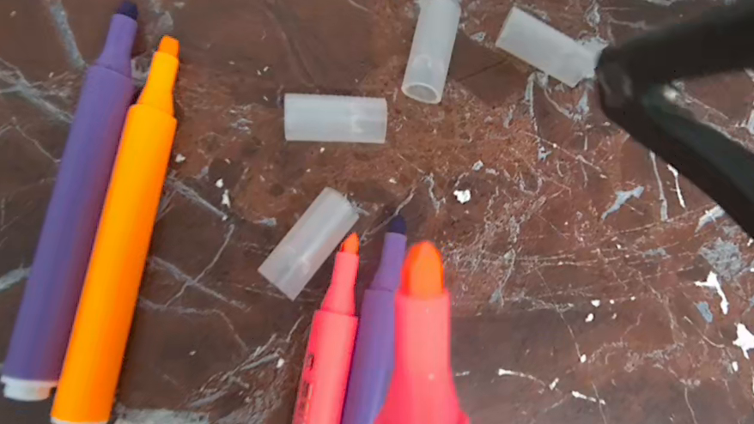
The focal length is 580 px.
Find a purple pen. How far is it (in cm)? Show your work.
Location: (41, 334)
Edge pixels: (24, 400), (128, 0)
Apparent size = √((128 - 24)² + (400 - 0)²) = 413 px
Physical size ≈ 12.4 cm
Depth = focal length · physical size / apparent size = 580 · 12.4 / 413 = 17.4 cm
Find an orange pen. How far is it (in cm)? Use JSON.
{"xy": [93, 366], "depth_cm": 17.5}
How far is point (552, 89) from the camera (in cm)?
23.4
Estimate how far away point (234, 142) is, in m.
0.20
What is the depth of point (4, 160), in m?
0.19
